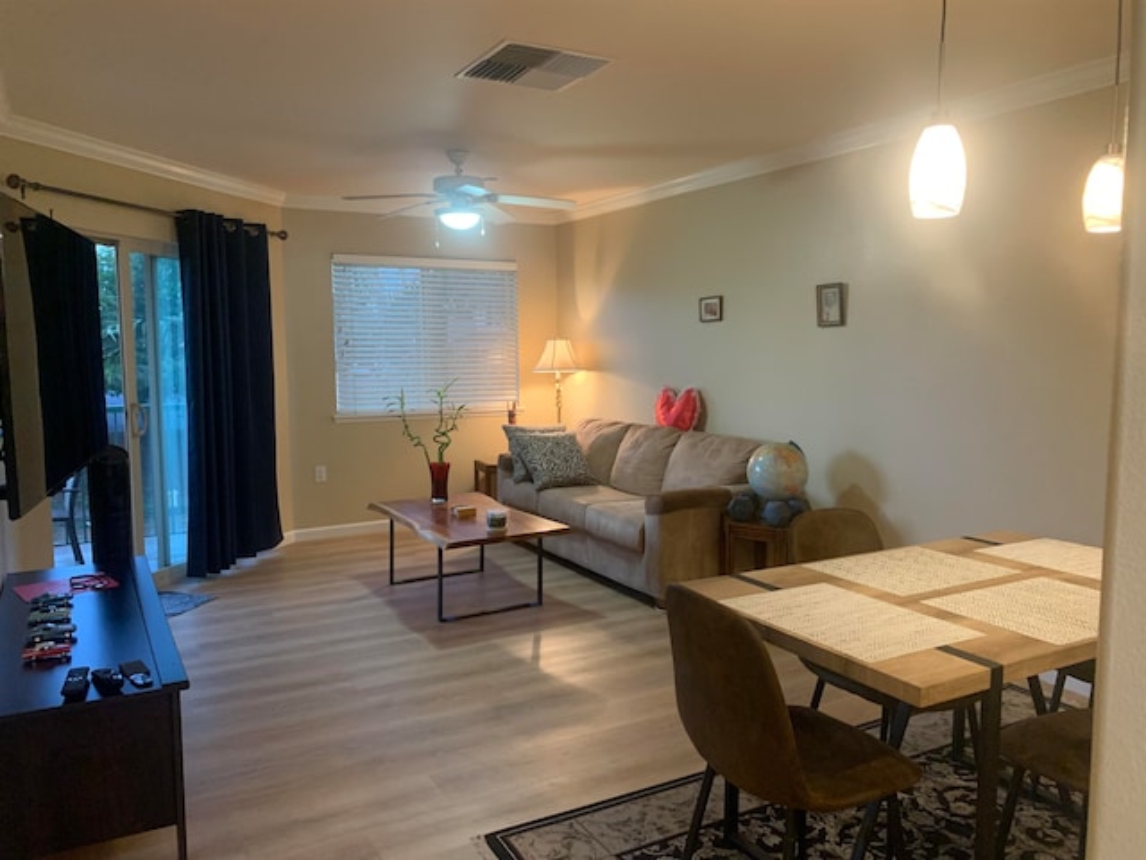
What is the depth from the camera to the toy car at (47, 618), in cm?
261.7
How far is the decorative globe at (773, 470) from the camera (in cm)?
436.7
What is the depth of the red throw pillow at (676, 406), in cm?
553.3
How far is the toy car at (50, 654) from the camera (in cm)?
231.8
